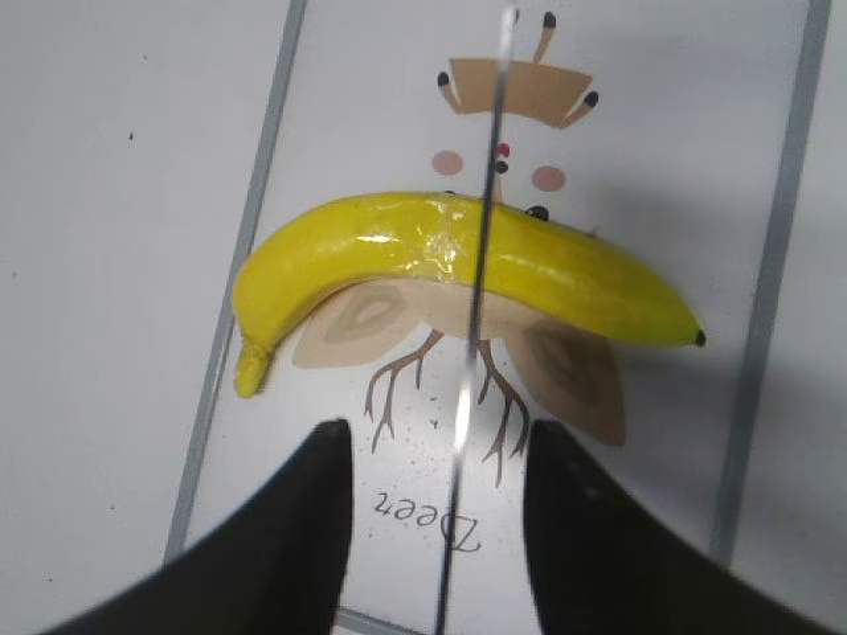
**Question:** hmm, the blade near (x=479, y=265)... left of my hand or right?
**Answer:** right

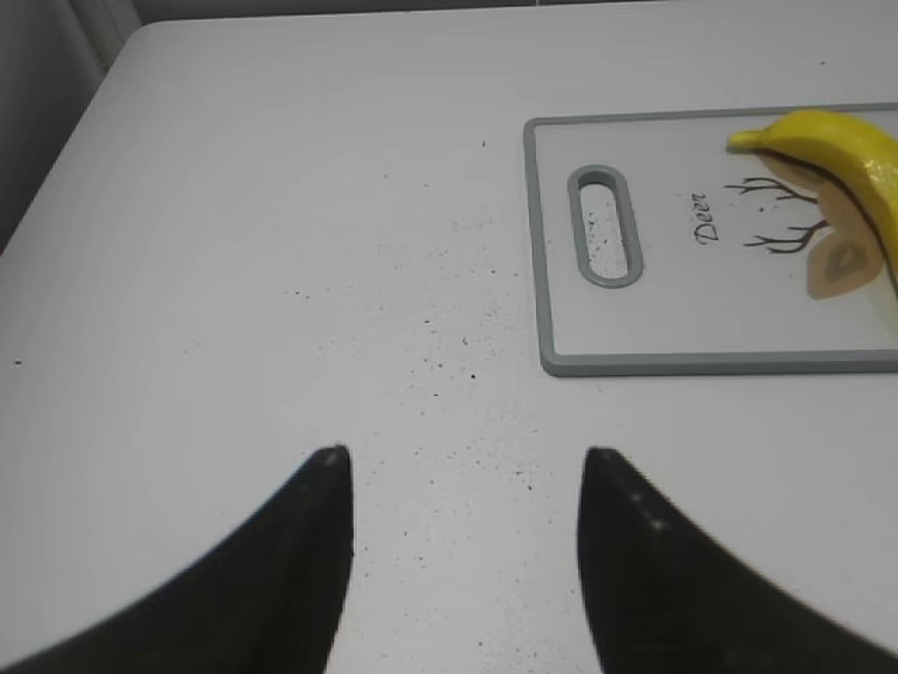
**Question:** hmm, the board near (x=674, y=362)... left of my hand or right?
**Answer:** right

